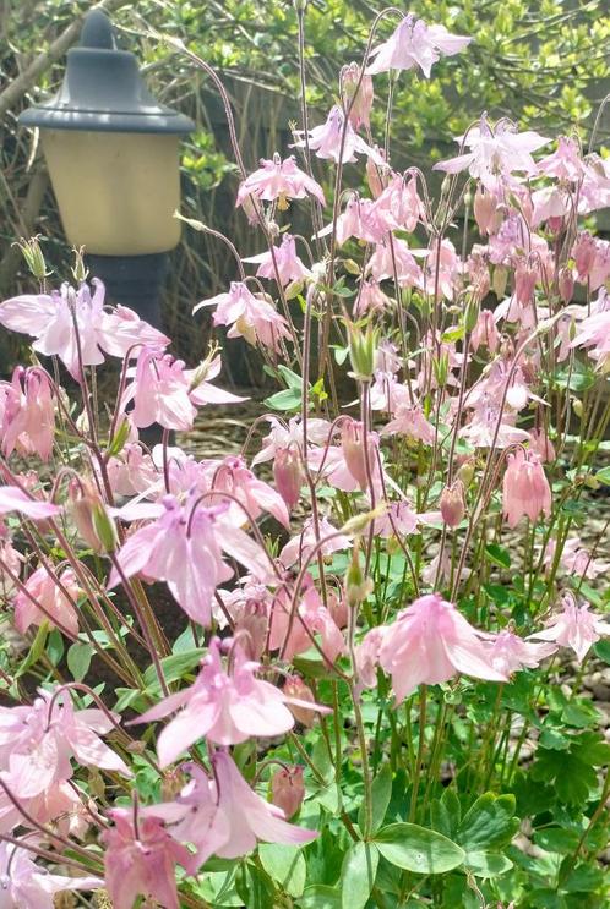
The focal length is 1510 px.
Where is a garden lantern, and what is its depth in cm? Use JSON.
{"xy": [113, 166], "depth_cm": 122.3}
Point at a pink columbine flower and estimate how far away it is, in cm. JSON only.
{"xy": [223, 706], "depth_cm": 52.0}
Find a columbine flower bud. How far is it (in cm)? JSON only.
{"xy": [526, 488], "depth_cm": 75.3}
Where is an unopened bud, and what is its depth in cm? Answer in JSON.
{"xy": [92, 518], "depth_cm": 56.8}
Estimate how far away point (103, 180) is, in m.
1.24
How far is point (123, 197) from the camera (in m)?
1.25
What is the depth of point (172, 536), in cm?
53.7
